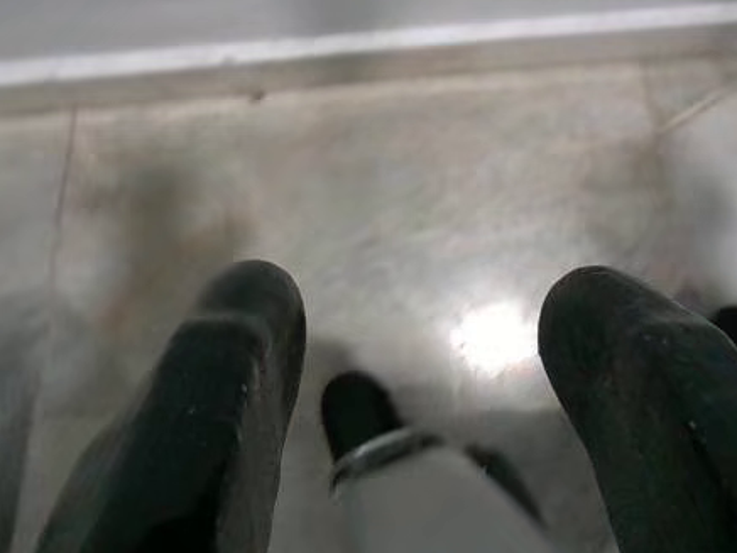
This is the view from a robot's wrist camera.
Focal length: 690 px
What's the depth to the baseboard at [335, 56], in centimeters? Format: JSON
Answer:
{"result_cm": 57.8}
Give me the depth of the point at [585, 391]. [centimeters] Format: JSON
Answer:
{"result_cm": 9.0}
how far the point at [421, 203] from the baseboard at [335, 56]
[centimeters] Format: JSON
Answer:
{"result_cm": 16.9}
Tell me: the floor at [387, 217] or the point at [279, 22], which is nearer the camera? Format: JSON
Answer:
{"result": "point at [279, 22]"}
If I'm looking through this camera, how far away is the point at [276, 327], in centimeters? Format: JSON
Answer:
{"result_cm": 8.2}
What's the as-the-crow-flies distance from the floor at [387, 217] to the point at [276, 327], in centimeters? Format: JSON
Answer:
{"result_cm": 59.0}
how much behind the point at [553, 27] is the point at [421, 203]
[centimeters] Format: JSON
Answer:
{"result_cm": 9.3}
i need the depth for the point at [675, 391]
[centimeters] Format: JSON
Answer:
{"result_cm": 6.8}
